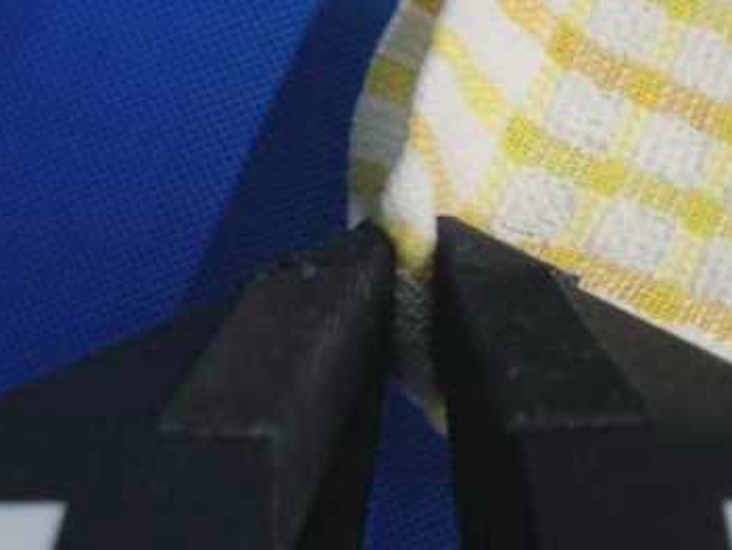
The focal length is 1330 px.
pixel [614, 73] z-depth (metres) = 0.186
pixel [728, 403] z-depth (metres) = 0.097
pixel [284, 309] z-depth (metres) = 0.120
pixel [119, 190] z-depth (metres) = 0.193
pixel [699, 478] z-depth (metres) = 0.086
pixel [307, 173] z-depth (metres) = 0.190
